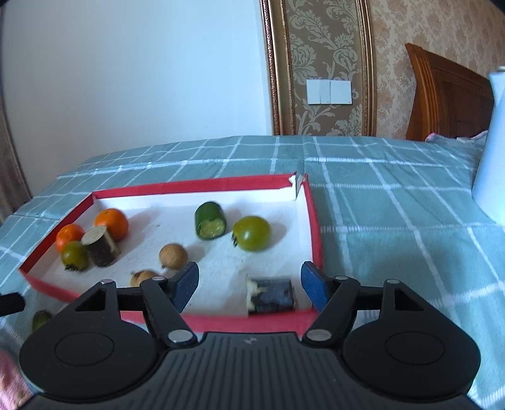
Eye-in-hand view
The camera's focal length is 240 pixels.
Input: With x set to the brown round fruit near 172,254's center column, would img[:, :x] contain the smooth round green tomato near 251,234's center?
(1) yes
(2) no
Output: 2
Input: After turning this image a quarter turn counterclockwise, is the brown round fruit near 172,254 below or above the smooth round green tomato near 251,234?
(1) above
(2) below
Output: 2
